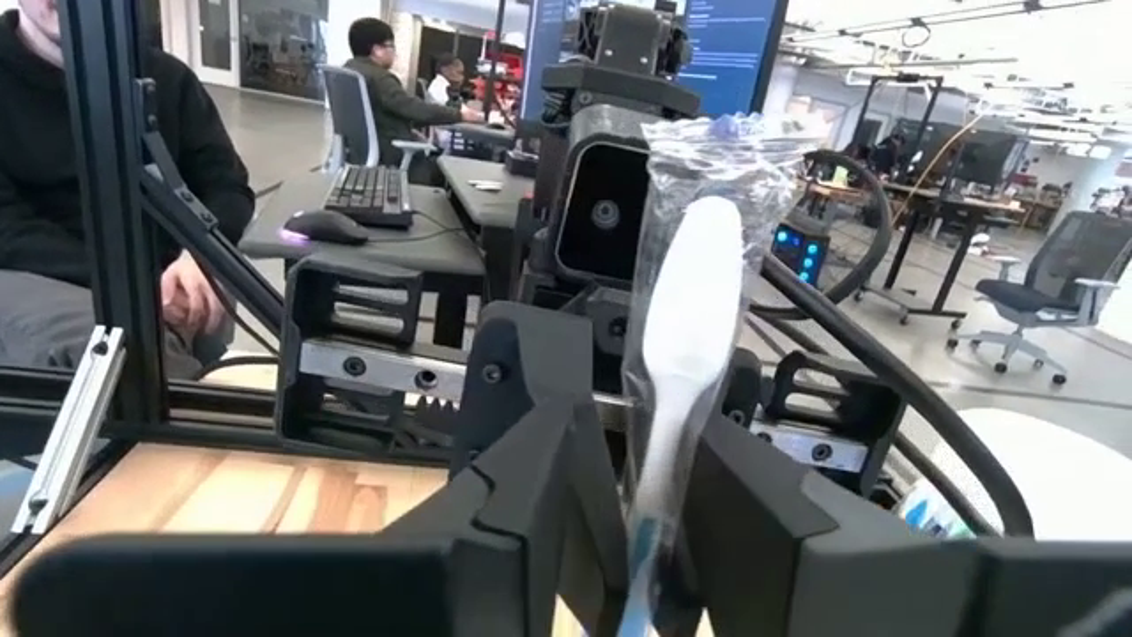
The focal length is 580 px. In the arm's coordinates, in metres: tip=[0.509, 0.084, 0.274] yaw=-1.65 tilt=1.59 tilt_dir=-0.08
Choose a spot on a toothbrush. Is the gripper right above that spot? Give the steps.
Toothbrush: pixel (697, 291)
Where the gripper would land: (619, 417)
Offset right in the image: about 0.006 m
Offset up in the image: about -0.010 m (measured parallel to the ground, though from here the point appears above the landing spot)
Image right, in the arm's axes = (cos(yaw), sin(yaw)) = (cos(-1.65), sin(-1.65)) = (-0.079, -0.997)
Image up, in the arm's axes = (-sin(yaw), cos(yaw)) = (0.997, -0.079)
Move = offset right * image right + offset up * image up = 0.006 * (-0.079, -0.997) + (-0.010) * (0.997, -0.079) = (-0.010, -0.005) m
New position = tip + move = (0.509, 0.084) + (-0.010, -0.005) = (0.499, 0.079) m
Distance to move = sqrt((-0.010)^2 + (-0.005)^2) = 0.011 m
Lined up (within 0.02 m)? 0.011 < 0.02, so yes
